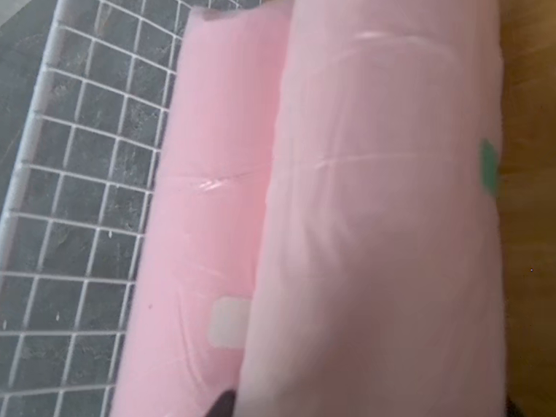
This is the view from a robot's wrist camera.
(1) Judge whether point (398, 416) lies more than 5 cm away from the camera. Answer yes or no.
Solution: Yes
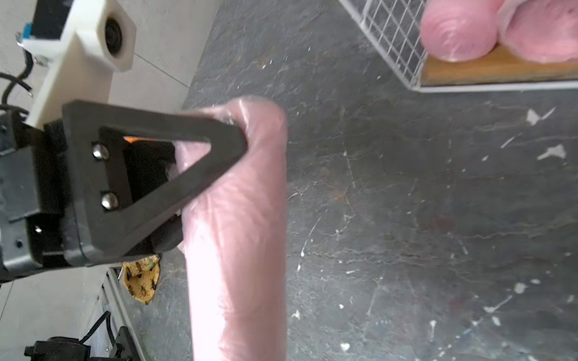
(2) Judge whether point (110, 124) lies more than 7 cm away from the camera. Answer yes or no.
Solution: Yes
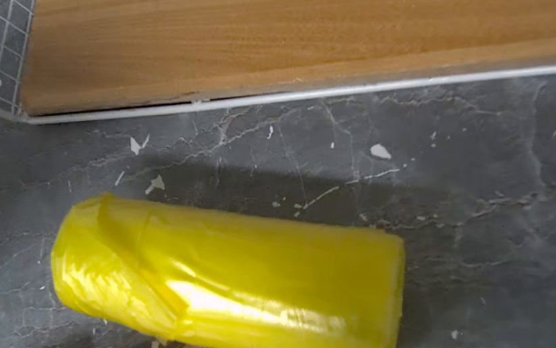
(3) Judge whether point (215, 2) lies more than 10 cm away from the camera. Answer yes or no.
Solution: Yes
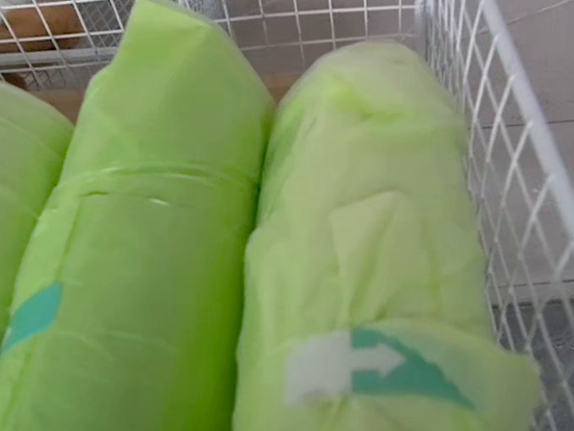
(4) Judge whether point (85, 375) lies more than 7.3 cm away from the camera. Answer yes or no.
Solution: Yes
